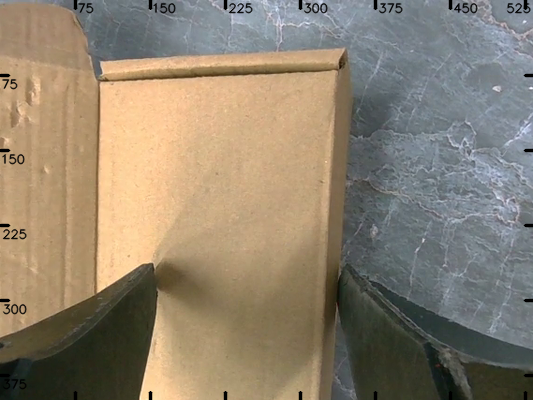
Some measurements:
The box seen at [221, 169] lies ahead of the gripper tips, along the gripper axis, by 2cm.
